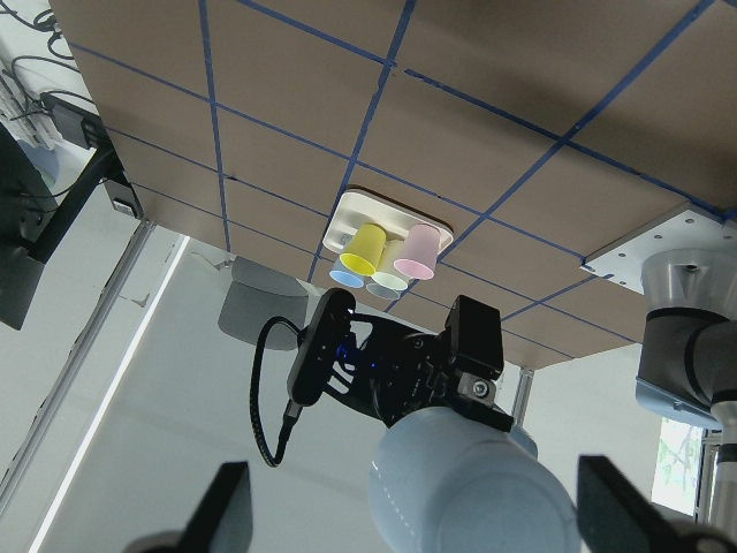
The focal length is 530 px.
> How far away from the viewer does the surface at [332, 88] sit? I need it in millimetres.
Around 719 mm.
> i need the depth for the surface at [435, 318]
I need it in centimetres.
Around 148 cm.
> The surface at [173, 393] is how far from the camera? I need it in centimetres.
Around 235 cm.
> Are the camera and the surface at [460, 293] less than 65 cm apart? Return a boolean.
False
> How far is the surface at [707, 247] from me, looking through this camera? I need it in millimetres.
Around 760 mm.
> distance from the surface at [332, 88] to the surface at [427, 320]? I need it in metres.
Around 0.92 m.
